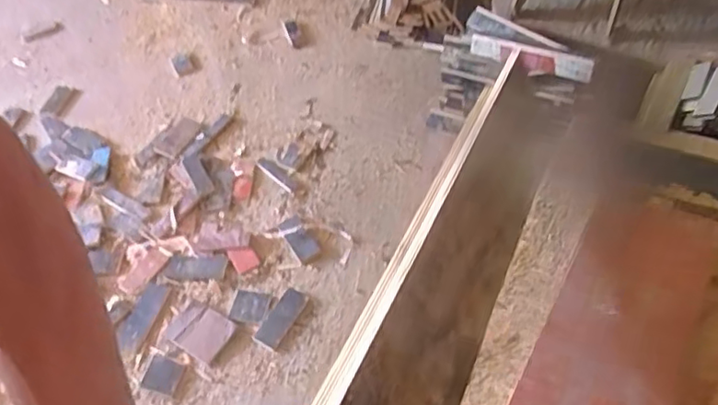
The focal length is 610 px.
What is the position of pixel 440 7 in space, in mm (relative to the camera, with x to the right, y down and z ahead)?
(257, -613, 1924)

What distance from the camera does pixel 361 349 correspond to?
0.474m

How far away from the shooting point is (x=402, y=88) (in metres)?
1.965

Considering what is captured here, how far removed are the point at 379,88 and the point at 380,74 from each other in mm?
52

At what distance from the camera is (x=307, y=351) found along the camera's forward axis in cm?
143.5

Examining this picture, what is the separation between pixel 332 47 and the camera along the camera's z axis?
2.164 metres

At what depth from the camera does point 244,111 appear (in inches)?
77.59

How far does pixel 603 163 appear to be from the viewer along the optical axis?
2.891ft

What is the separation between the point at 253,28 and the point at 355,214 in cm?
92.3

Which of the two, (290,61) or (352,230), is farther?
(290,61)

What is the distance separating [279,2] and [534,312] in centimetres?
180.7

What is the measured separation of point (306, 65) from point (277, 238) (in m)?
0.667

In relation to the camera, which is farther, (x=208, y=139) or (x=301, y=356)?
(x=208, y=139)

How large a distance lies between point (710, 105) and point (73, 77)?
6.552ft

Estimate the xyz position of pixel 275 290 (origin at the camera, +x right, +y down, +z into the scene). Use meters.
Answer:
(-0.209, 0.221, 1.538)

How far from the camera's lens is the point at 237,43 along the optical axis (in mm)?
2138

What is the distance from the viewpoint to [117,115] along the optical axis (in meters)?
2.031

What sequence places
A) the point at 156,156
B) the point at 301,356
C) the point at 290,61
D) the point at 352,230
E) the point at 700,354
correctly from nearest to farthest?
the point at 700,354 → the point at 301,356 → the point at 352,230 → the point at 156,156 → the point at 290,61

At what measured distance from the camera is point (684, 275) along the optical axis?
0.733 m

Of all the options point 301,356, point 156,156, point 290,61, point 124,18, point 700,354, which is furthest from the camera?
point 124,18

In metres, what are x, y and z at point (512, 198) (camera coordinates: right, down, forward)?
(0.182, -0.005, 0.724)

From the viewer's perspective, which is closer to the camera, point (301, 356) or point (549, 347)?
point (549, 347)

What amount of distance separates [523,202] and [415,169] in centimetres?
99.3
